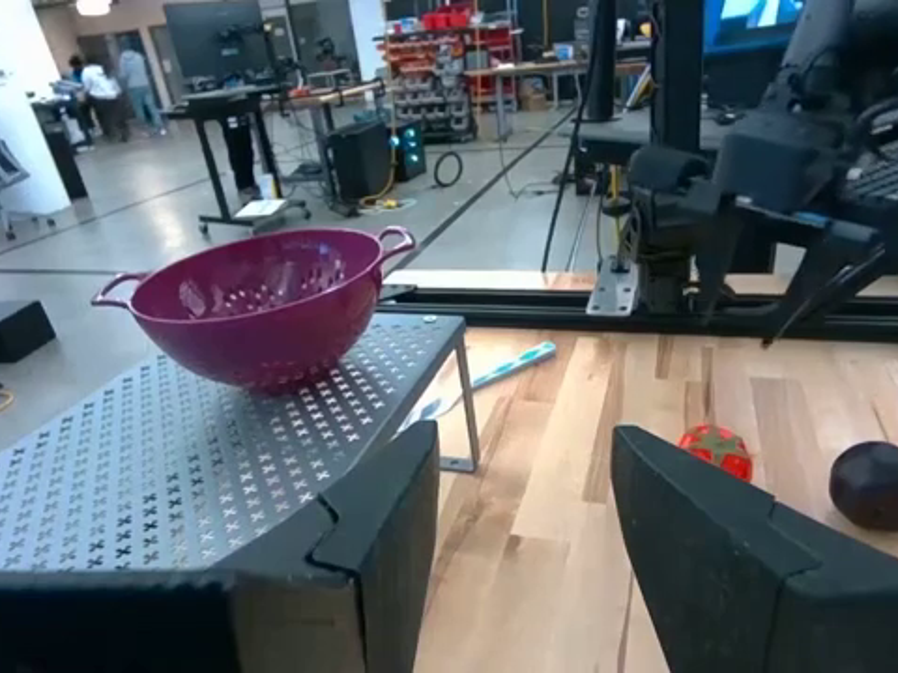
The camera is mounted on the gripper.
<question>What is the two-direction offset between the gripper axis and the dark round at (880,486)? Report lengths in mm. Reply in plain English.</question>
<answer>The alignment correction needed for the dark round at (880,486) in the end effector's frame is 247 millimeters right and 159 millimeters down.</answer>
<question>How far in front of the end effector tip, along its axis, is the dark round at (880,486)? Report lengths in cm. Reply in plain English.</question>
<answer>Depth-wise, along the approach, the dark round at (880,486) lies in front of the fingers by 23 centimeters.</answer>
